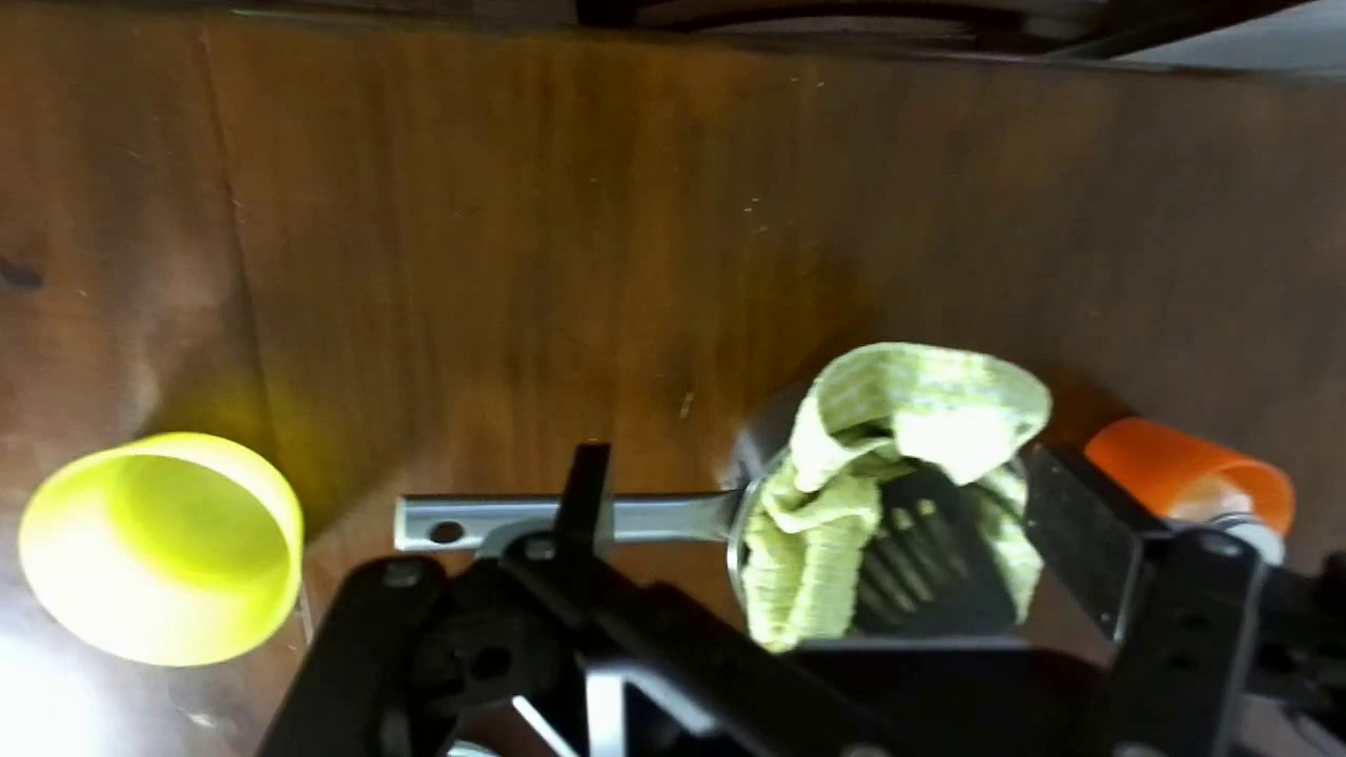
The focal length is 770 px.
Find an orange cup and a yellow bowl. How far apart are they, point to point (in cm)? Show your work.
Orange cup: pixel (1157, 458), depth: about 43.1 cm
Yellow bowl: pixel (161, 527), depth: about 41.3 cm
Difference in the image plane: about 54.5 cm
Depth difference = 43.1 - 41.3 = 1.8 cm
Total distance = sqrt(difference in the image plane^2 + depth difference^2) = sqrt(54.5^2 + 1.8^2) = 54.5 cm
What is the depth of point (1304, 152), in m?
0.434
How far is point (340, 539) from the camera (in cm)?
43.3
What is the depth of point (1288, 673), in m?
0.113
